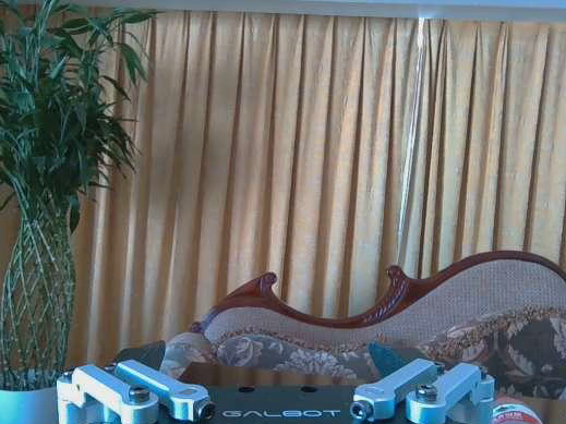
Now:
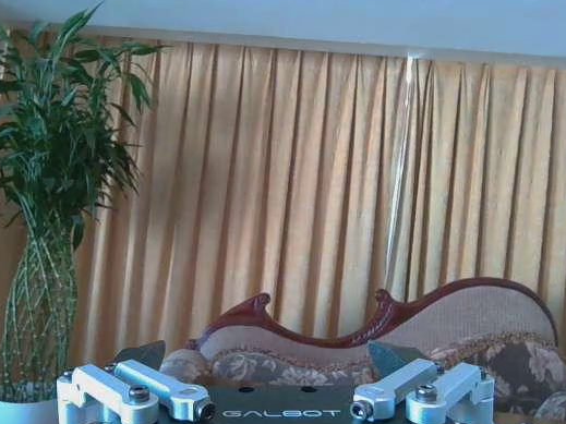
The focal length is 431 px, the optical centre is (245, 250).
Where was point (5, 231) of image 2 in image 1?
[1, 214]
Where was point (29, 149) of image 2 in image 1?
[18, 127]
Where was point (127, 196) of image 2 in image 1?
[125, 175]
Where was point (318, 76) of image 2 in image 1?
[323, 42]
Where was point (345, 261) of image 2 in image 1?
[354, 237]
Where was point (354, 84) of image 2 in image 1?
[362, 49]
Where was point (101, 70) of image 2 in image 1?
[91, 40]
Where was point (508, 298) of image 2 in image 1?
[530, 271]
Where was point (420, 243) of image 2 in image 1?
[433, 217]
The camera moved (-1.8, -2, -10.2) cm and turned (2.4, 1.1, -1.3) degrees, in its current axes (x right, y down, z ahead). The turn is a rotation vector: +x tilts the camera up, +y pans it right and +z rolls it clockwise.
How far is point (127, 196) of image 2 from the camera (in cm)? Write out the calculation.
Same point in image 1: (125, 175)
Lens distortion: small
Without the rotation = (125, 175) rotated by (-2.4, -1.1, 1.3) degrees = (118, 190)
Parallax in x = 118 - 127 = -9 px, too small to triangulate
Estimated depth ≈ 253.9 cm
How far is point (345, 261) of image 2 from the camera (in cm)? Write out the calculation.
Same point in image 1: (354, 237)
Lens distortion: small
Without the rotation = (354, 237) rotated by (-2.4, -1.1, 1.3) degrees = (345, 257)
Parallax in y = 257 - 261 = -4 px, too small to triangulate
Estimated depth ≈ 257.6 cm
